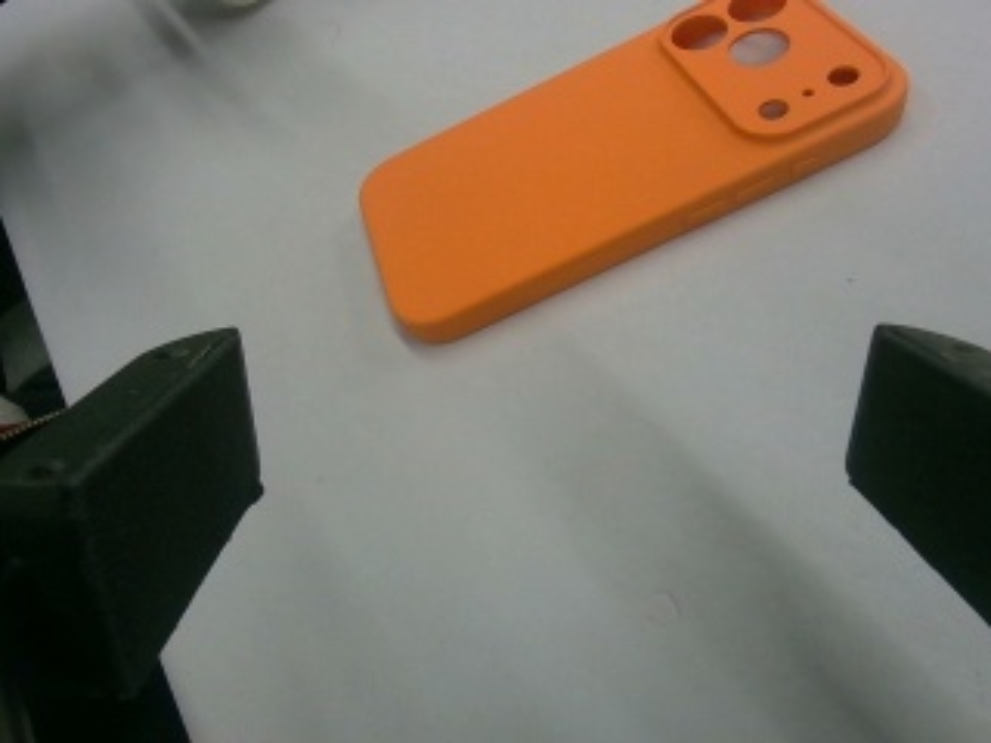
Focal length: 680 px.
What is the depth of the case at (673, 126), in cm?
18.9
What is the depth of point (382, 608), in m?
0.16
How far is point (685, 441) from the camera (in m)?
0.15
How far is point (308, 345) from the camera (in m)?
0.21
